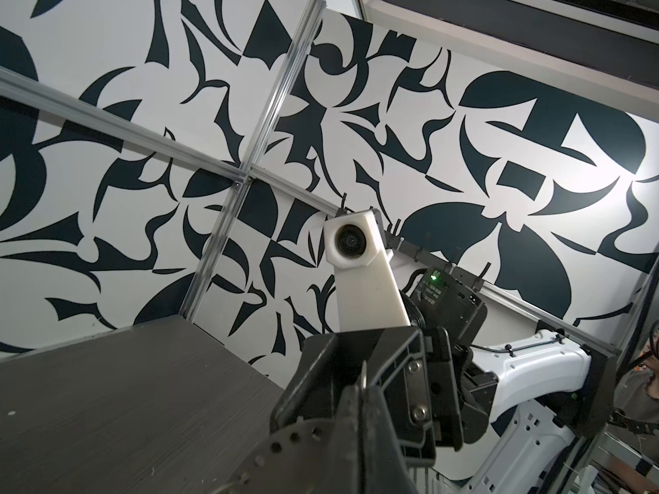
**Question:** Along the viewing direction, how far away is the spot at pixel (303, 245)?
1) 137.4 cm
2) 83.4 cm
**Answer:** 2

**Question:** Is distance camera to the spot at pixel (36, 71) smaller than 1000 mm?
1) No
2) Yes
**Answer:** 2

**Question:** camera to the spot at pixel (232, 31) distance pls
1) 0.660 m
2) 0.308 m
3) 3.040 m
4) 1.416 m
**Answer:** 1

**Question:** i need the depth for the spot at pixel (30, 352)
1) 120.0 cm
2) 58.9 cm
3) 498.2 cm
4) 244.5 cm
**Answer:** 2

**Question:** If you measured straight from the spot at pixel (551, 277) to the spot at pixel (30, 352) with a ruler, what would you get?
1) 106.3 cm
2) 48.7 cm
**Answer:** 1

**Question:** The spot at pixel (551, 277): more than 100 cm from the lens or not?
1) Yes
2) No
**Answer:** 2

